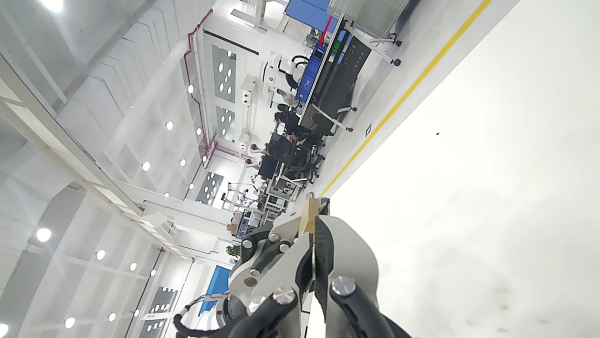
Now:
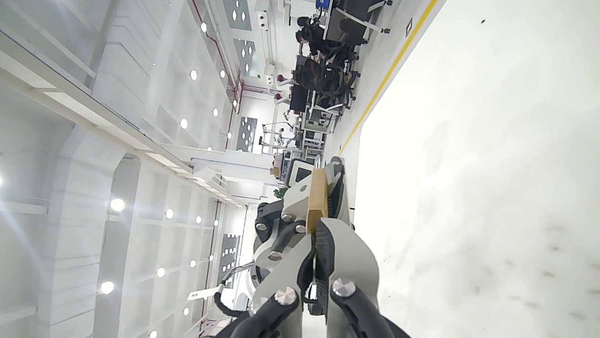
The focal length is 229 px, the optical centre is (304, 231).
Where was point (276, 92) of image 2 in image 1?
[247, 157]
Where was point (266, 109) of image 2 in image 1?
[234, 169]
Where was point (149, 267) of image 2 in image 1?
[57, 315]
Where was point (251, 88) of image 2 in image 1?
[224, 149]
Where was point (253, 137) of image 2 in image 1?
[216, 192]
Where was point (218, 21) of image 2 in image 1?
[206, 88]
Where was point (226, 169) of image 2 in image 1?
[179, 217]
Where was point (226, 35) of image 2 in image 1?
[209, 101]
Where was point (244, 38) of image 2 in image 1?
[226, 108]
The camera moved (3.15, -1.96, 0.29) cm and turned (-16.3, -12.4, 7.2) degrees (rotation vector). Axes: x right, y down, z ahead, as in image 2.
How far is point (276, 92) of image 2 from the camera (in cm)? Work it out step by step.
In image 1: (247, 157)
Lens distortion: small
With the camera's turn undone = (247, 157) rotated by (16.3, 12.4, -7.2) degrees = (280, 86)
Disparity in y = 86 − 92 = -6 px, too small to triangulate
Estimated depth ≈ 625.0 cm
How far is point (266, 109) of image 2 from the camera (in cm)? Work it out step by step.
In image 1: (234, 169)
Lens distortion: small
With the camera's turn undone = (234, 169) rotated by (16.3, 12.4, -7.2) degrees = (269, 103)
Disparity in y = 103 − 109 = -6 px, too small to triangulate
Estimated depth ≈ 647.4 cm
